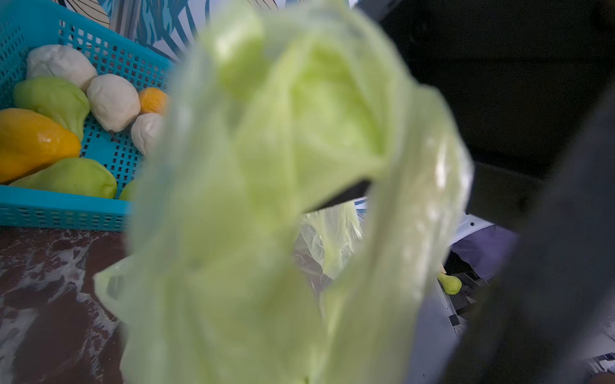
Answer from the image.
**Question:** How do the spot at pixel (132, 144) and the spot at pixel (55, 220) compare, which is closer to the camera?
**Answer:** The spot at pixel (55, 220)

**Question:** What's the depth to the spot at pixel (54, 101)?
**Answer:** Approximately 295 millimetres

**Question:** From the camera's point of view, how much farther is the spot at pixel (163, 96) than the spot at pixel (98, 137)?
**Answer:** Approximately 66 millimetres

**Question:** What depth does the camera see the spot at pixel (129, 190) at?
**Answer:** Approximately 289 millimetres

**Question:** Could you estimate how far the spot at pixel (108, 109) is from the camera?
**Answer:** Approximately 353 millimetres

